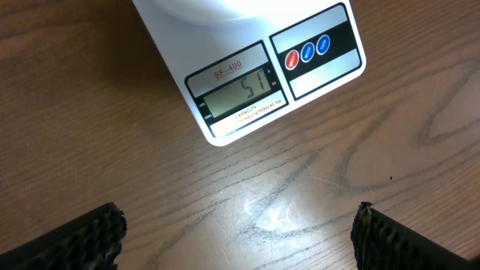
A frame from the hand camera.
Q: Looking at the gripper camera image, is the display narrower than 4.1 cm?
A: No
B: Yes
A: B
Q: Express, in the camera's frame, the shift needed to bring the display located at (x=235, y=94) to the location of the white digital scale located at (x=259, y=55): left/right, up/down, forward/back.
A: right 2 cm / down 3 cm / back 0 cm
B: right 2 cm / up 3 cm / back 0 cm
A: B
